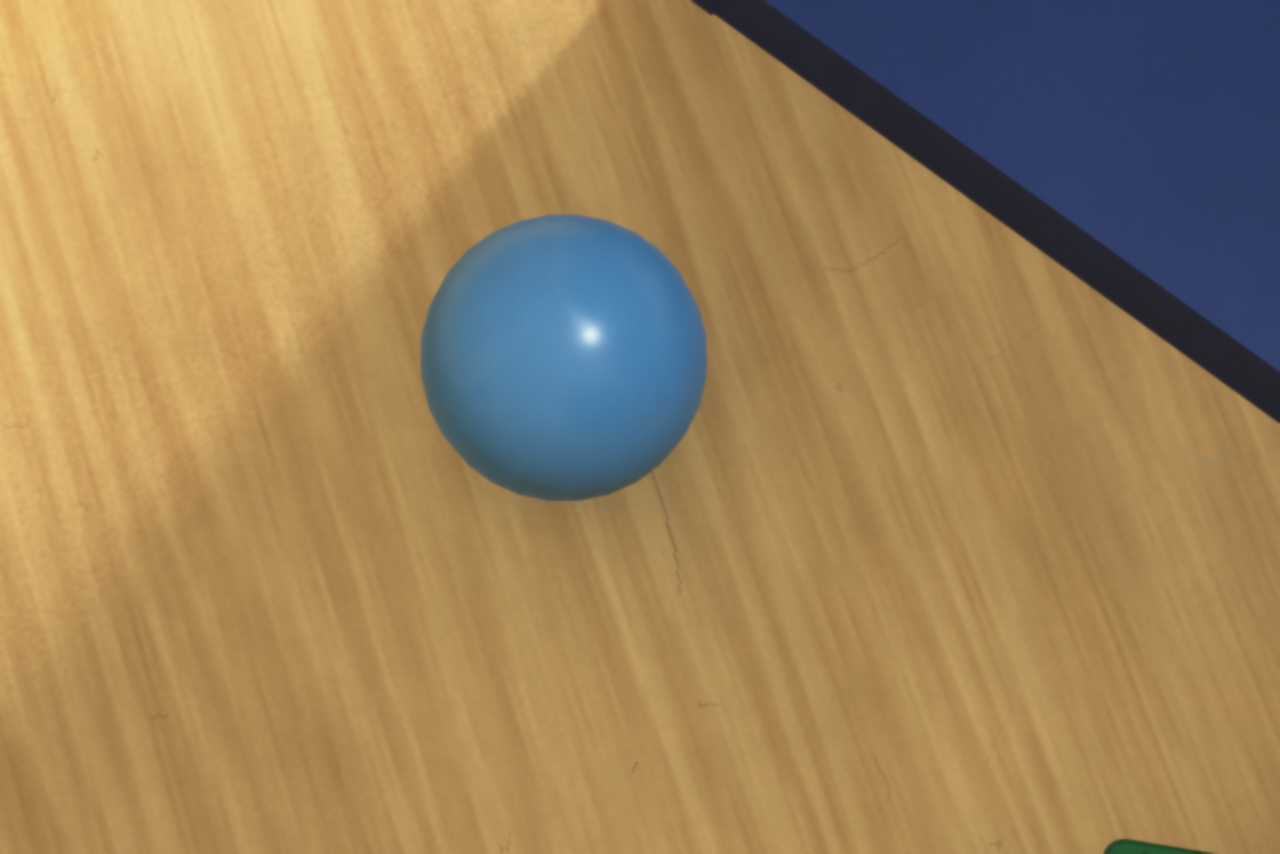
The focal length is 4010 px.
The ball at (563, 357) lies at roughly 575 mm from the camera.
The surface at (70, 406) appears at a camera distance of 616 mm.
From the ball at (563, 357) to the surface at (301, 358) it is 61 mm.
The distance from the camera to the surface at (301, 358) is 620 mm.
